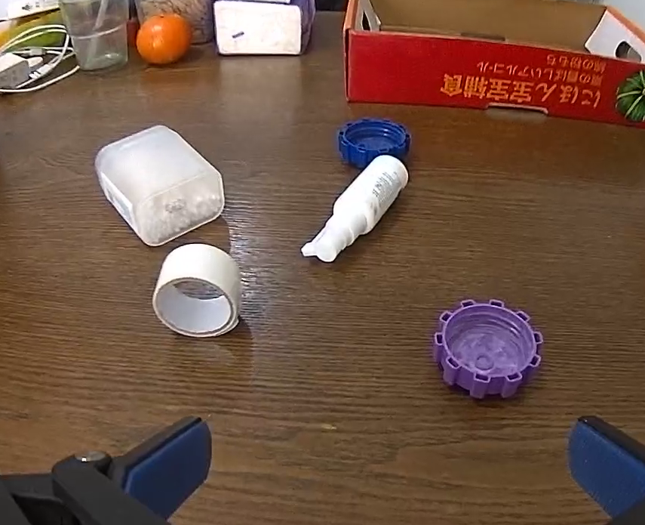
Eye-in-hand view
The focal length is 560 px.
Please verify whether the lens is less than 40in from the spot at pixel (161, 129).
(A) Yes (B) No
A
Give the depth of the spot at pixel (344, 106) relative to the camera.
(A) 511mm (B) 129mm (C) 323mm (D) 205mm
A
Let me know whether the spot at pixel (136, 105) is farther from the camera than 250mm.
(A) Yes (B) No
A
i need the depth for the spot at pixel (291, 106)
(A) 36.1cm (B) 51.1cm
B
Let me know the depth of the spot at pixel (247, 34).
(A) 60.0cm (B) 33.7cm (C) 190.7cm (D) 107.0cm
A
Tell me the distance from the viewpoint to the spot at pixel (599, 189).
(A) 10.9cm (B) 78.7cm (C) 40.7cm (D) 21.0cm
C
